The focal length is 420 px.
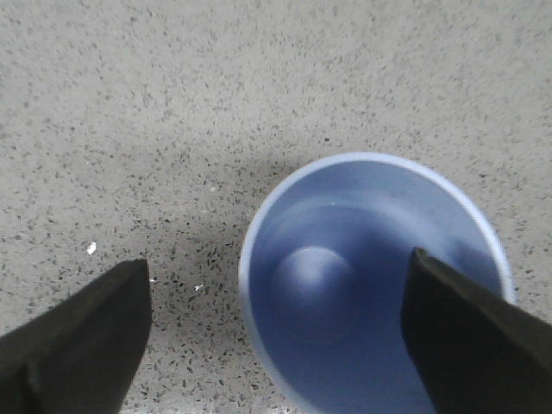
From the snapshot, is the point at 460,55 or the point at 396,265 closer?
the point at 396,265

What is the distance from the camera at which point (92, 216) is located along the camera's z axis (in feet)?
0.73

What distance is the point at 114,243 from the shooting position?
0.22 meters

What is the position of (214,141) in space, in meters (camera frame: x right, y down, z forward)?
(-0.035, -0.026, 0.239)

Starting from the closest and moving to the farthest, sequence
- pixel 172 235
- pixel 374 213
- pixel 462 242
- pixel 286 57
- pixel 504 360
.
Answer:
pixel 504 360 → pixel 462 242 → pixel 374 213 → pixel 172 235 → pixel 286 57

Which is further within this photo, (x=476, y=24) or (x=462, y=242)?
(x=476, y=24)

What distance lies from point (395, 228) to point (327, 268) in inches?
2.58

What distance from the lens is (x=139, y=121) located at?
0.24m

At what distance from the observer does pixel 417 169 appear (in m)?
0.13

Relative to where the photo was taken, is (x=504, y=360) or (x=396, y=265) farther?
(x=396, y=265)

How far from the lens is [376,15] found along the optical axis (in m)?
0.27

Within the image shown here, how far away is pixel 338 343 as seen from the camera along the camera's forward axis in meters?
0.21

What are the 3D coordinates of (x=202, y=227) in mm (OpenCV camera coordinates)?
(-40, 21, 224)

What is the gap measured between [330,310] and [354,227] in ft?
0.17

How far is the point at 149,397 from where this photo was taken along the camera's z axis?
0.20 meters

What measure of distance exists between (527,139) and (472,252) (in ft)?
0.53

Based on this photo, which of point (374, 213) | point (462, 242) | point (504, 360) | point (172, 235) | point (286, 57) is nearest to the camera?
point (504, 360)

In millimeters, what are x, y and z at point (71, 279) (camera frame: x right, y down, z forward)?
(-102, 45, 211)

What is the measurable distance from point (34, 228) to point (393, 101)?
21.1cm

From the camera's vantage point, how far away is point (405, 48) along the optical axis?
0.882 feet

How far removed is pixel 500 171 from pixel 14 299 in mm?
269

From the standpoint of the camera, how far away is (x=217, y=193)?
0.23 meters

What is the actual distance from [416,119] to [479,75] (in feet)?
0.18
